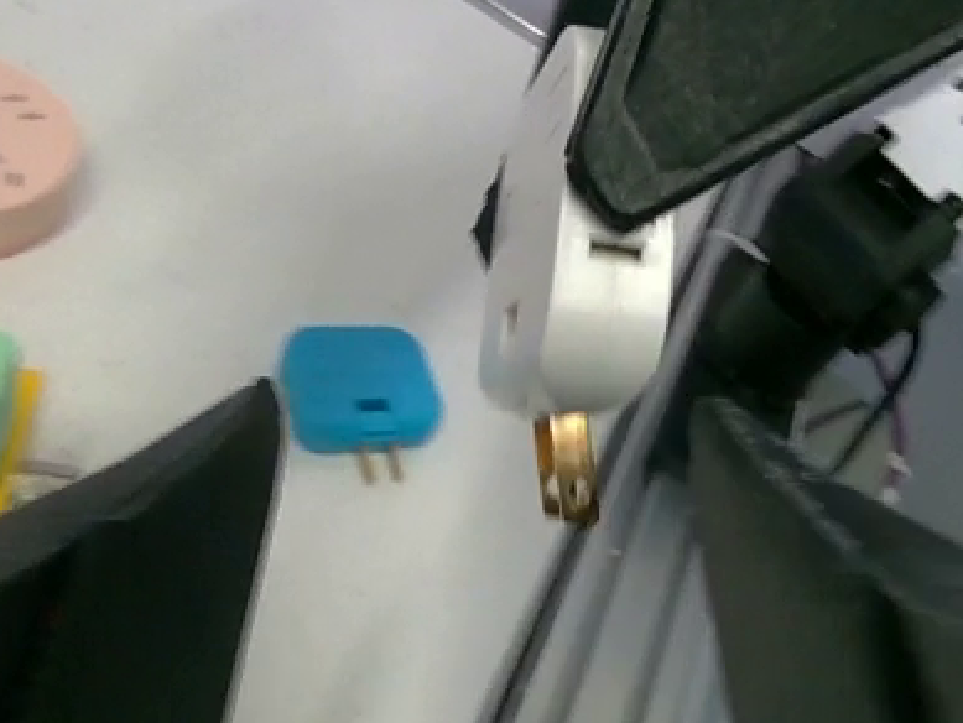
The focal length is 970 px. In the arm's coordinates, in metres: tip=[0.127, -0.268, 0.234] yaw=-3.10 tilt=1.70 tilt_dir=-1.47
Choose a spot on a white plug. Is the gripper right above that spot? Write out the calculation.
White plug: at (580, 290)
Where the gripper would land: (485, 413)
Offset right in the image ≈ 0.000 m
Offset up in the image ≈ -0.006 m, after correcting for the viewing angle (in raw pixels, the point is above the landing spot)
Image right, in the arm's axes = (cos(yaw), sin(yaw)) = (cos(-3.10), sin(-3.10)) = (-0.999, -0.042)
Image up, in the arm's axes = (-sin(yaw), cos(yaw)) = (0.042, -0.999)
Move = offset right × image right + offset up × image up = 0.000 × (-0.999, -0.042) + (-0.006) × (0.042, -0.999) = (0.000, 0.006) m
Goal = tip + move = (0.127, -0.268) + (0.000, 0.006) = (0.127, -0.262) m
Distance to move = √(0.000² + 0.006²) = 0.006 m
Lined up (within 0.02 m)? 0.006 < 0.02, so yes
